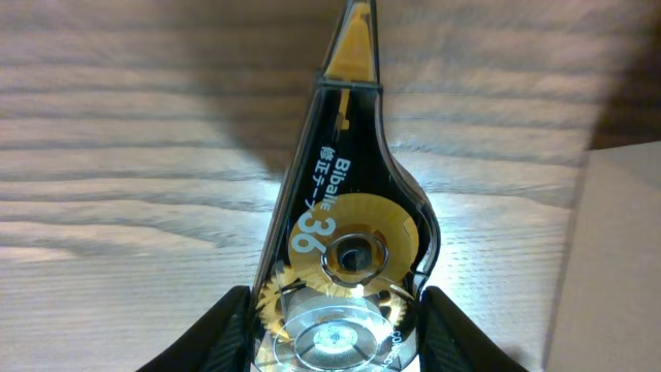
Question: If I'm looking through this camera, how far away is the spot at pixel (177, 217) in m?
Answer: 0.136 meters

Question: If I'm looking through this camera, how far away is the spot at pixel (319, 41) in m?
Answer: 0.108 meters

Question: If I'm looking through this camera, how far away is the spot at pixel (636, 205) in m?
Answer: 0.109 meters

